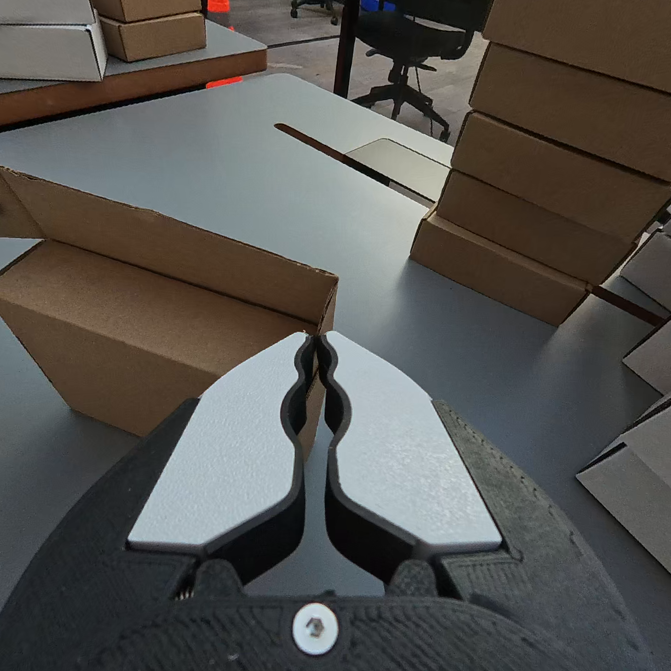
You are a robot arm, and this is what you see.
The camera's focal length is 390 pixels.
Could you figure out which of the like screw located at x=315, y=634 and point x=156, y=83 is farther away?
point x=156, y=83
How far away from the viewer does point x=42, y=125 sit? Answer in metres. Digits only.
0.471
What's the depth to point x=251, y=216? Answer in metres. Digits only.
0.407
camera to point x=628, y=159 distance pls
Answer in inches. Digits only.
10.8
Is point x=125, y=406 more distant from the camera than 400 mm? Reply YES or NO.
NO
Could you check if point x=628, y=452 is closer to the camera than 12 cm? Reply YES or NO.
NO
